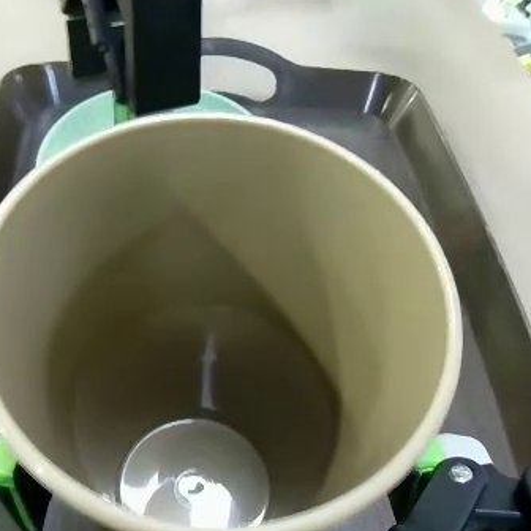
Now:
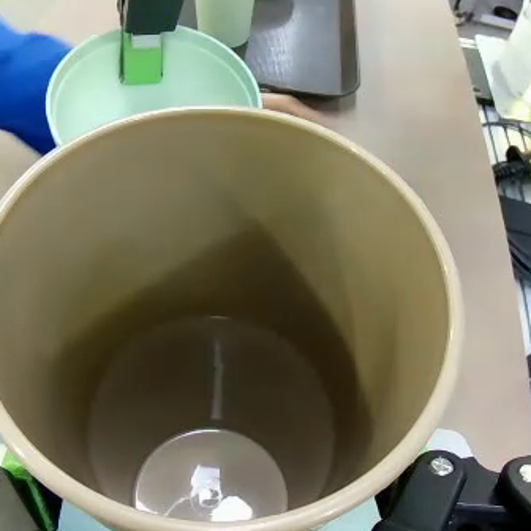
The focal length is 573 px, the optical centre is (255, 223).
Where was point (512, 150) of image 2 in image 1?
hidden
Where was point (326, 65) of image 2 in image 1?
out of view
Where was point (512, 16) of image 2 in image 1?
out of view
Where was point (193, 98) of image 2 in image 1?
out of view
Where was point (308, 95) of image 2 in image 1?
out of view
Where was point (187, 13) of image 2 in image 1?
out of view
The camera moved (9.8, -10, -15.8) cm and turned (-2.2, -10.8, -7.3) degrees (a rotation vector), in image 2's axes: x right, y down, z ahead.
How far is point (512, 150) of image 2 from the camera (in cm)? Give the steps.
Same point in image 1: hidden, so can't triangulate
Depth ≈ 78.7 cm
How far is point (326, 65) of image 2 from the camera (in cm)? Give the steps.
Same point in image 1: out of view, so can't triangulate
Depth ≈ 69.7 cm
